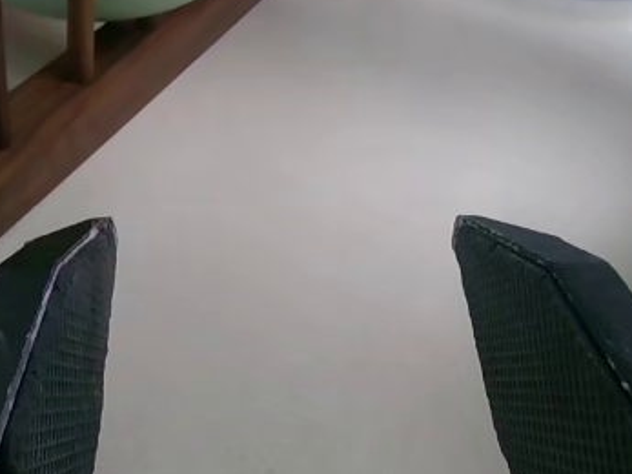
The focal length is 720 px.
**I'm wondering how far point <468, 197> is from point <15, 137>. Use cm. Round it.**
~15 cm

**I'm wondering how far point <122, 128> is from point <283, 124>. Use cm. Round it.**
~6 cm

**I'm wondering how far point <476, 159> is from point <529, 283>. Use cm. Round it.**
~18 cm

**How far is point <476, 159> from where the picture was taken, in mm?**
Close to 261 mm.

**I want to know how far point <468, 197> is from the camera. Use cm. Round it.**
Point <468, 197> sits about 25 cm away.

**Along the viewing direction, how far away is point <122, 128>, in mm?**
The depth is 230 mm.

